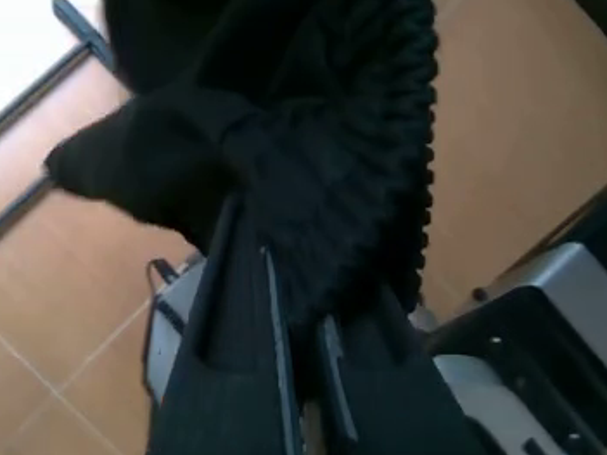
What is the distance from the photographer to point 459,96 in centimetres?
151.0

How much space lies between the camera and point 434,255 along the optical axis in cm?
146.0

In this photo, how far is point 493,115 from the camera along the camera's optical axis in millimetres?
1541

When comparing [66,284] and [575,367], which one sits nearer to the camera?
[575,367]

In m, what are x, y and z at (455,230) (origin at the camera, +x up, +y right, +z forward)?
(-0.010, 0.380, 1.490)

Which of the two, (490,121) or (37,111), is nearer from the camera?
(37,111)

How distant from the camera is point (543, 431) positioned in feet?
1.471

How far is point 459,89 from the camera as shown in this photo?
4.958 ft

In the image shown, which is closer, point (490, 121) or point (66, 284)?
point (66, 284)

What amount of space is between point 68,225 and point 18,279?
6.32 inches

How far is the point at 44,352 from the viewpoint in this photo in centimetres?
119.7

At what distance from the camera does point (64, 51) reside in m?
1.193

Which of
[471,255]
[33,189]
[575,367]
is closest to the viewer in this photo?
[575,367]

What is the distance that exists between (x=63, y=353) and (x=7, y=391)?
14.4cm

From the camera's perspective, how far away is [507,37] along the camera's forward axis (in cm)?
156.5

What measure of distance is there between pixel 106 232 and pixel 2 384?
406 mm

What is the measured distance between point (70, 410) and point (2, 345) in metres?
0.210

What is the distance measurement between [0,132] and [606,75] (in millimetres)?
1588

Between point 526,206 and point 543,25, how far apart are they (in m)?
0.499

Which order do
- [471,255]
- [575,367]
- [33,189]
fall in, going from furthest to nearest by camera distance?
[471,255], [33,189], [575,367]

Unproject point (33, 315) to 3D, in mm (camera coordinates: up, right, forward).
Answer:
(-197, -600, 1190)

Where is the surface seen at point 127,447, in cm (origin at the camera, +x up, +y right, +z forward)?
(-49.9, -40.1, 123.6)

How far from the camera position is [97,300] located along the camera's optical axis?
1.228 m
